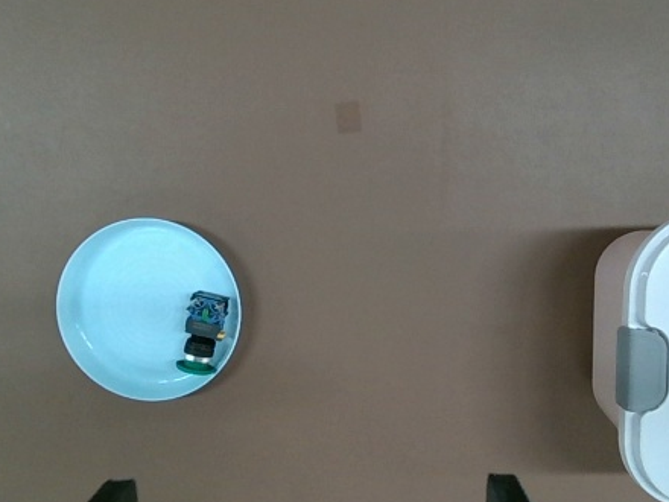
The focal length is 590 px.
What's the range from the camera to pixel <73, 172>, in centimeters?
It's about 60.1 centimeters away.
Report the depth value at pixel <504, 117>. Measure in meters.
That's 0.576 meters.
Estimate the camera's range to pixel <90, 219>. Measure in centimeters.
Pixel <90, 219> sits about 60.5 centimeters away.
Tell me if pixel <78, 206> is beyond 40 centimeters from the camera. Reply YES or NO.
YES
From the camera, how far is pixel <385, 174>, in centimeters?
Pixel <385, 174> sits about 58.7 centimeters away.
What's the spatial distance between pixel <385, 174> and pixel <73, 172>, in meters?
approx 0.313 meters
